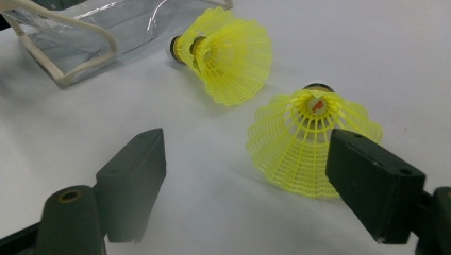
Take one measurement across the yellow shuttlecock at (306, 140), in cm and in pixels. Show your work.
Real span: about 6.7 cm
Opposite edges: (275, 183), (339, 96)
Span in the image = sqrt((339 - 275)^2 + (183 - 96)^2) = 108 px
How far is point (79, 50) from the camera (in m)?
0.290
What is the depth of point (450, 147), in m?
0.142
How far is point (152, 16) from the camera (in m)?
0.345
